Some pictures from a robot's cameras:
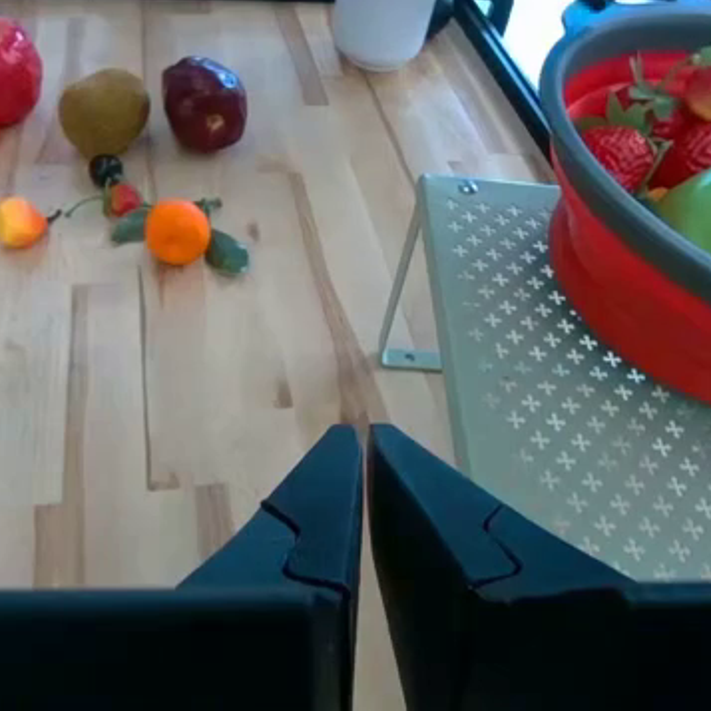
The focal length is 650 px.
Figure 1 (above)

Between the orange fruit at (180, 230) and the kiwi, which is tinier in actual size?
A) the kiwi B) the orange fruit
B
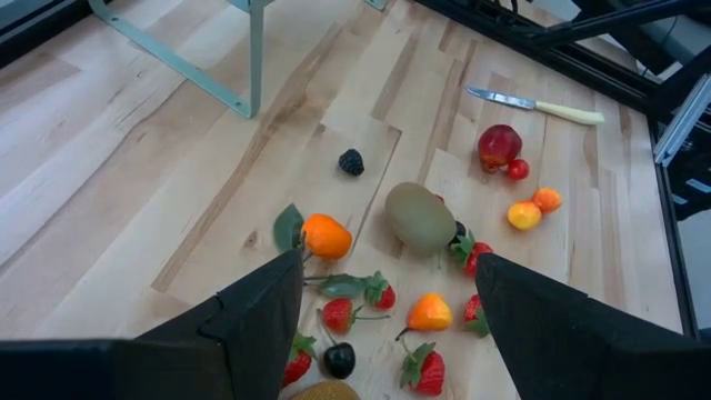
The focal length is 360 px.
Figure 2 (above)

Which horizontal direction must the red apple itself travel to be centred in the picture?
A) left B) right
A
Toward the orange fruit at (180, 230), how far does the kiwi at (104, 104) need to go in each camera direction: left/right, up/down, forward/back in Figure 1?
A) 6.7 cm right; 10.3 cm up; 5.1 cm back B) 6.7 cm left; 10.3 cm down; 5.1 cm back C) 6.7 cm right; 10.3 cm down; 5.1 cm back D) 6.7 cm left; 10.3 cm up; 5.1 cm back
C
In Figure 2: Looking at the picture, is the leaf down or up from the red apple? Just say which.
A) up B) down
B
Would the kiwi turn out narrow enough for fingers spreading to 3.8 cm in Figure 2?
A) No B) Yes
A
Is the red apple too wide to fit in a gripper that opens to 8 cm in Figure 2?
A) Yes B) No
B
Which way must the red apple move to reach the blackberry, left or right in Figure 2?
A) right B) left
B
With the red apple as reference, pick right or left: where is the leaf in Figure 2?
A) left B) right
A
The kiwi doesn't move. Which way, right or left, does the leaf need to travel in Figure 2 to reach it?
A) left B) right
B
